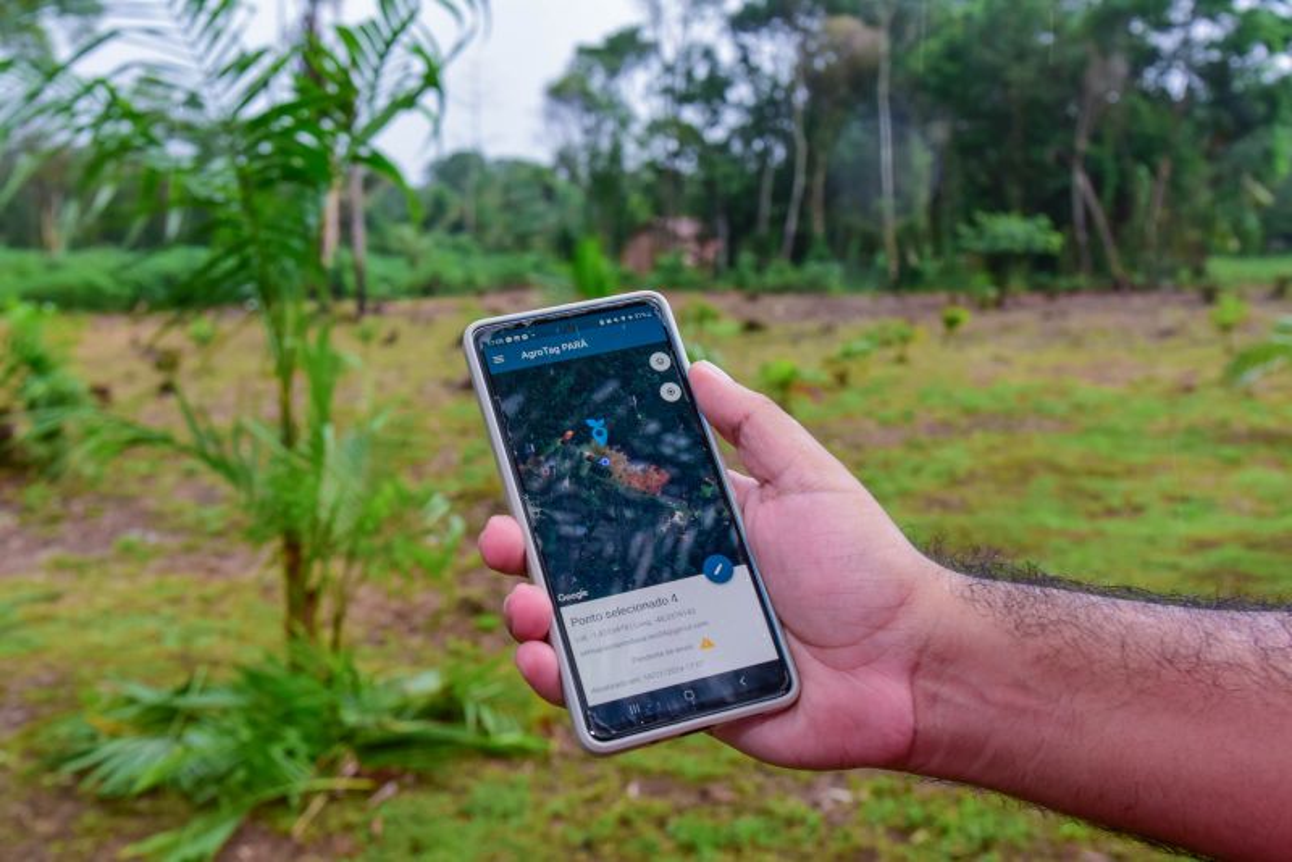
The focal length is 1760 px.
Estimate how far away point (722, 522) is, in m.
0.622
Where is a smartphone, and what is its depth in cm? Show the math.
Location: (627, 522)
Opposite edges: (553, 309), (698, 728)
Span in pixels = √((698 − 553)² + (728 − 309)²) = 443 px
Real span ≈ 15.5 cm
Distance = focal length × real span ÷ span in pixels = 1760 × 15.5 ÷ 443 = 61.6 cm
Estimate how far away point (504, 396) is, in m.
0.622
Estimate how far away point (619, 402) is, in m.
0.622
